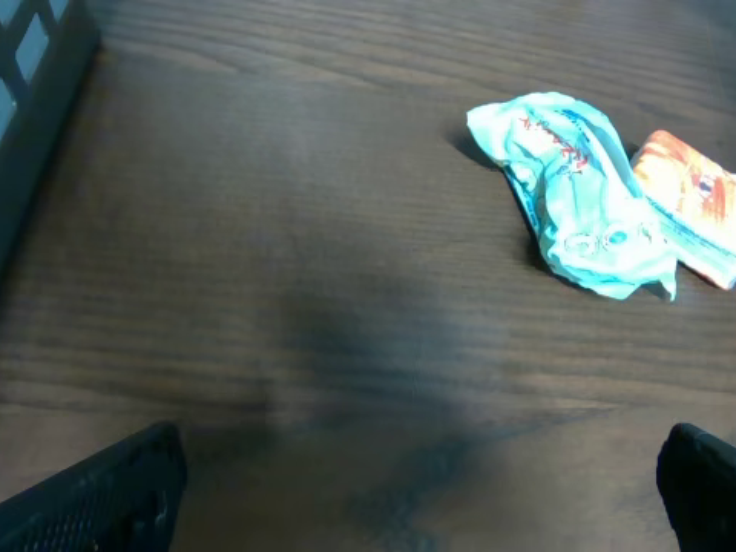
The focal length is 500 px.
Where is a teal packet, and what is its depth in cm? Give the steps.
Location: (546, 137)
Edge pixels: (523, 97), (634, 288)
Size in pixels = √((634 - 523)² + (288 - 97)²) = 221 px
True size ≈ 10.1 cm
Distance from the camera = focal length · true size / size in pixels = 500 · 10.1 / 221 = 22.9 cm
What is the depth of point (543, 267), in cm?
23.2
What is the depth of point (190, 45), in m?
0.261
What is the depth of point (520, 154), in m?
0.232
